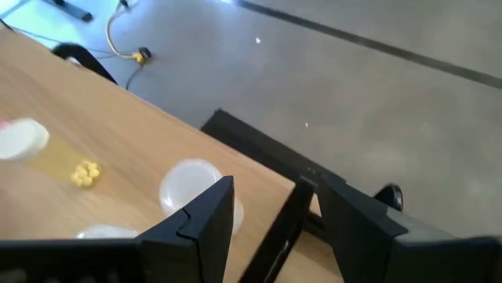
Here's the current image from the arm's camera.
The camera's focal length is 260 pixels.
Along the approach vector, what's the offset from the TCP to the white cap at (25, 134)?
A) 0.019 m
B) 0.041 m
B
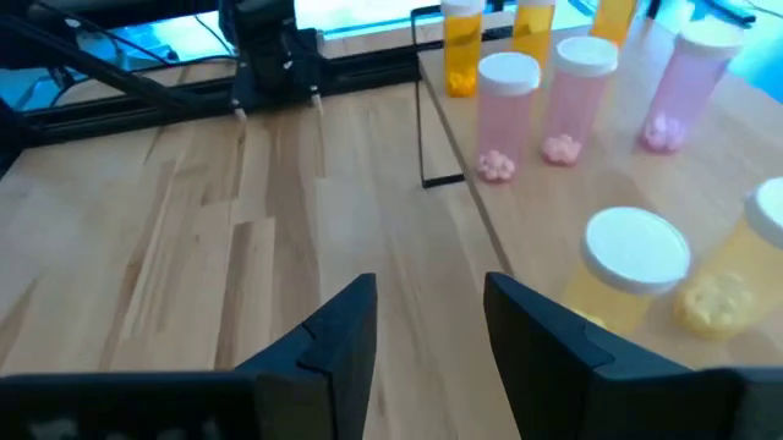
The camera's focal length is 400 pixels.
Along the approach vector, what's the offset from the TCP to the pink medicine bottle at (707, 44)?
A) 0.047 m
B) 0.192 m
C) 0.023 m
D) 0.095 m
D
